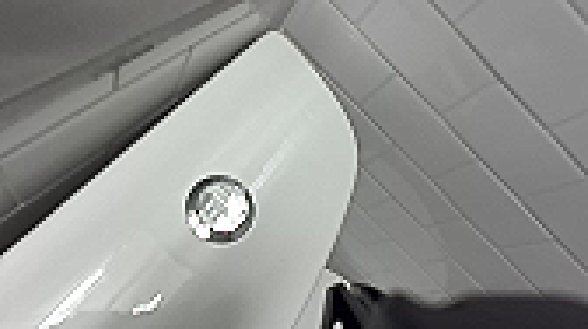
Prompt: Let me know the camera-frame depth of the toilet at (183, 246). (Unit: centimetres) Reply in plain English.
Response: From the viewpoint of this photo, the toilet at (183, 246) is 25.3 cm away.

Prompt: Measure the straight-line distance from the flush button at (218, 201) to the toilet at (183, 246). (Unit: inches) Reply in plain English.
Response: distance from the flush button at (218, 201) to the toilet at (183, 246) is roughly 1.9 in

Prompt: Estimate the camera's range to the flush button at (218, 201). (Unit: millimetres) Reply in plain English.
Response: The distance from the camera to the flush button at (218, 201) is 281 mm.

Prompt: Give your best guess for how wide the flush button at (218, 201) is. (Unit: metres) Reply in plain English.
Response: Measured across, the flush button at (218, 201) comes to 0.059 m.

